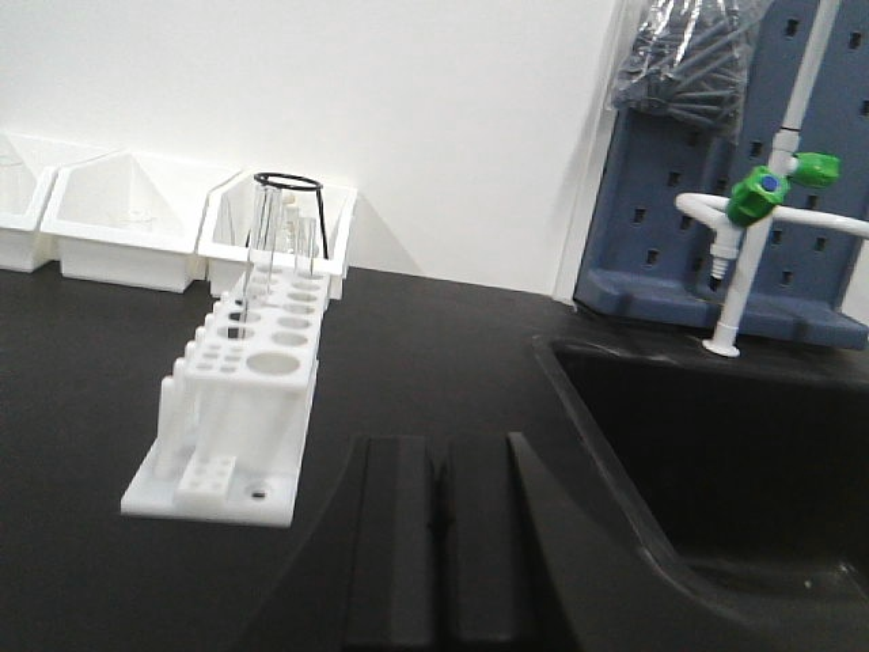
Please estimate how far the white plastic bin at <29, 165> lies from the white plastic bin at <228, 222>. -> 299 mm
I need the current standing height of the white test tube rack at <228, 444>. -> 95 mm
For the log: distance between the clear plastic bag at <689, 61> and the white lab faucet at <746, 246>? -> 234 mm
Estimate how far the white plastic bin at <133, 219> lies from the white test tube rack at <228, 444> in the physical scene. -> 591 mm
